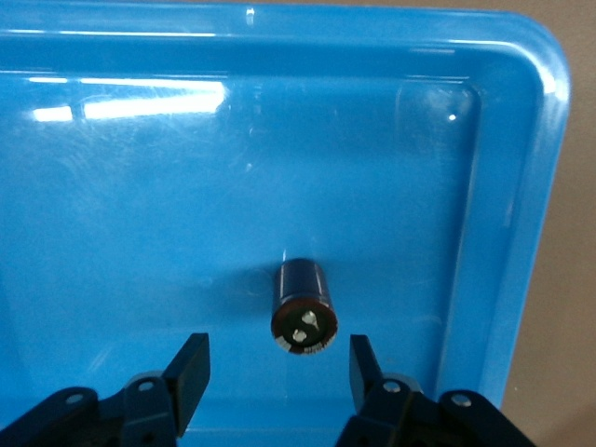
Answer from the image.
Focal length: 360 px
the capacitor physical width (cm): 2.6
